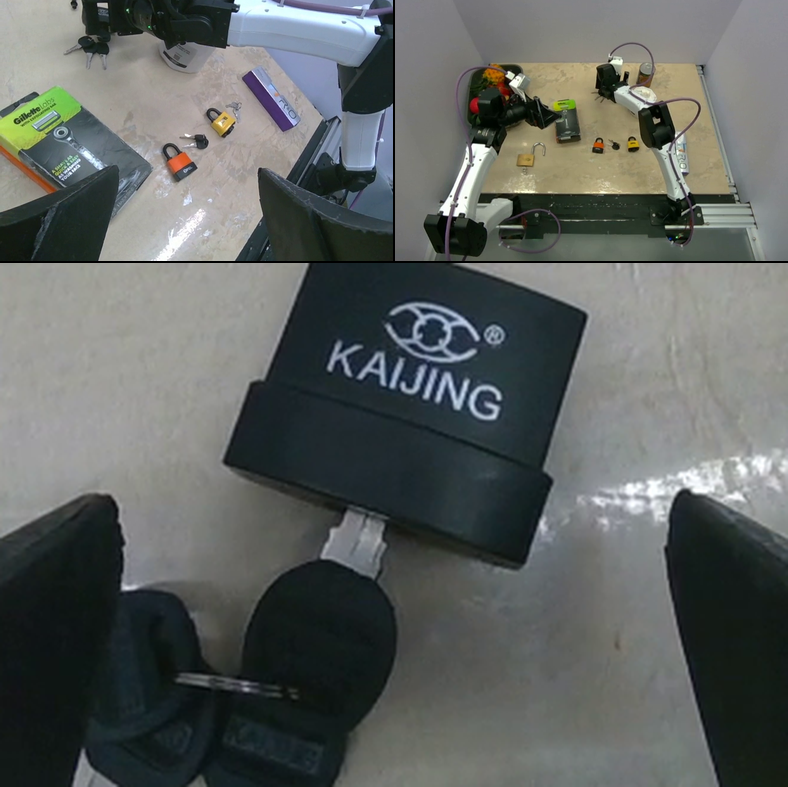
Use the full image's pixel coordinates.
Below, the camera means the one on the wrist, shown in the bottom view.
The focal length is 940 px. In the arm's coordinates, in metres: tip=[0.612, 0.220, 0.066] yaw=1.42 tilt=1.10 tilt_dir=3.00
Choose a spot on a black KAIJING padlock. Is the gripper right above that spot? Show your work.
Black KAIJING padlock: at (407, 403)
Where the gripper would land: (394, 521)
Error right in the image ~ 0.002 m
Error up in the image ~ 0.021 m
Image right, in the arm's axes = (cos(yaw), sin(yaw)) = (cos(1.42), sin(1.42)) = (0.150, 0.989)
Image up, in the arm's axes = (-sin(yaw), cos(yaw)) = (-0.989, 0.150)
Move = error right * image right + error up * image up = 0.002 * (0.150, 0.989) + 0.021 * (-0.989, 0.150) = (-0.020, 0.005) m
Goal = tip + move = (0.612, 0.220) + (-0.020, 0.005) = (0.592, 0.225) m
Length of the move = sqrt((-0.020)**2 + 0.005**2) = 0.021 m
Lined up (within 0.02 m)? 0.021 >= 0.02, so no
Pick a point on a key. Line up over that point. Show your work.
Key: at (324, 641)
Where the gripper would land: (394, 521)
Error right in the image ~ -0.012 m
Error up in the image ~ -0.019 m
Image right, in the arm's axes = (cos(yaw), sin(yaw)) = (cos(1.42), sin(1.42)) = (0.150, 0.989)
Image up, in the arm's axes = (-sin(yaw), cos(yaw)) = (-0.989, 0.150)
Move = error right * image right + error up * image up = -0.012 * (0.150, 0.989) + (-0.019) * (-0.989, 0.150) = (0.017, -0.015) m
Goal = tip + move = (0.612, 0.220) + (0.017, -0.015) = (0.629, 0.205) m
Length of the move = sqrt(0.017**2 + (-0.015)**2) = 0.023 m
Already lined up (within 0.02 m)? 0.023 >= 0.02, so no
